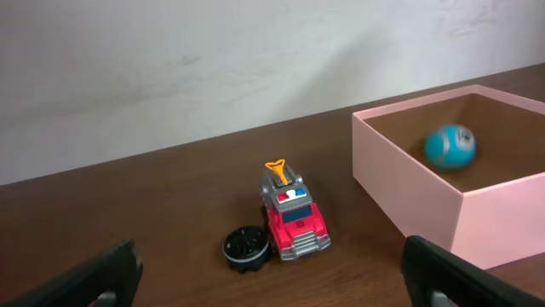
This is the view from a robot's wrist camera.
> gripper has to go right for the red toy truck?
yes
> How far should the hand move laterally to line up with the blue ball? (in mm) No need to be exact.
230 millimeters right
> remaining TCP advance to the blue ball? (in mm) No need to be exact.
255 millimeters
